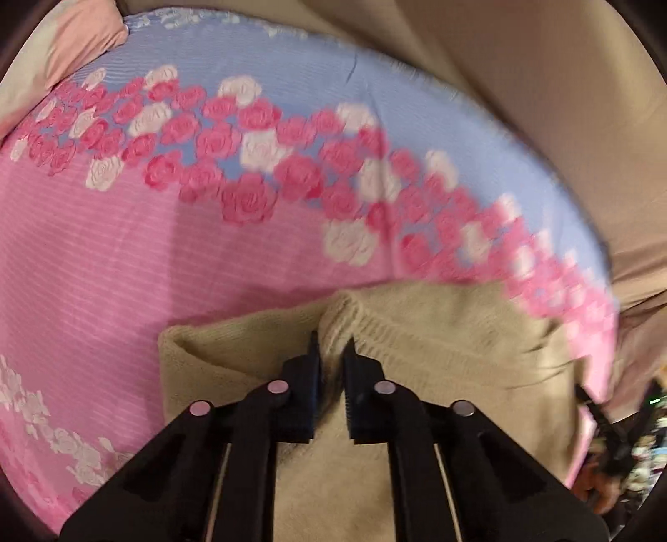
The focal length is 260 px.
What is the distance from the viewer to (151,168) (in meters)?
0.14

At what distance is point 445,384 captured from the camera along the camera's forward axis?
0.570 ft

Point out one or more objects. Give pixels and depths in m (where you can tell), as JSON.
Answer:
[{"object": "bedsheet", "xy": [104, 271]}, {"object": "pink pillow", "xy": [62, 46]}, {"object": "sweater", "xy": [458, 354], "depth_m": 0.177}]

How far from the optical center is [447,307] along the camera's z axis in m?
0.18

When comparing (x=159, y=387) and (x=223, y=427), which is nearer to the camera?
(x=223, y=427)

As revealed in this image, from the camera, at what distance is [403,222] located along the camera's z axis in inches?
7.66

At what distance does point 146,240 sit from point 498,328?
11.24 inches

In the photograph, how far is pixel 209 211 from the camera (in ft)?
0.49

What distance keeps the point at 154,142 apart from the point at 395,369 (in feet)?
0.79

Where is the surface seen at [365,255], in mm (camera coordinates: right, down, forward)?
(23, -13, 181)

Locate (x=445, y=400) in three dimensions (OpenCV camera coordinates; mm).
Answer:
(88, 99, 172)

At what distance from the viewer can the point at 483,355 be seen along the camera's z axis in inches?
7.30

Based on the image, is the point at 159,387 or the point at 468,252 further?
the point at 468,252

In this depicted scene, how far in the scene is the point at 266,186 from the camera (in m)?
0.17

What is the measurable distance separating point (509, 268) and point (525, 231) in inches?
2.86

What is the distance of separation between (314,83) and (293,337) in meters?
0.22

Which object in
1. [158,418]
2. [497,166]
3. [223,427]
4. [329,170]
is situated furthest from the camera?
[497,166]

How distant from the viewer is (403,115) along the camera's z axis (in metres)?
0.22
